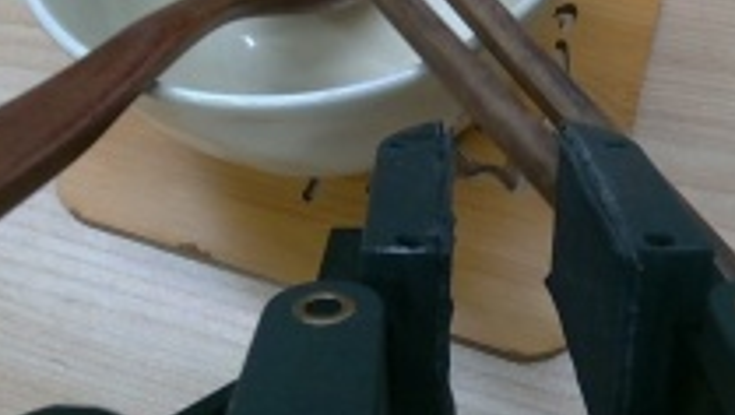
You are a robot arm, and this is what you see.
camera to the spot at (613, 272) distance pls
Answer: 75 mm
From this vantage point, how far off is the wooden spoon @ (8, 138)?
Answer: 107 mm
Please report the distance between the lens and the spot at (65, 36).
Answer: 141 mm
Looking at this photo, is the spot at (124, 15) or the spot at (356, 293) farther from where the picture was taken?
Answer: the spot at (124, 15)
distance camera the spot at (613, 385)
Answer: 77 mm
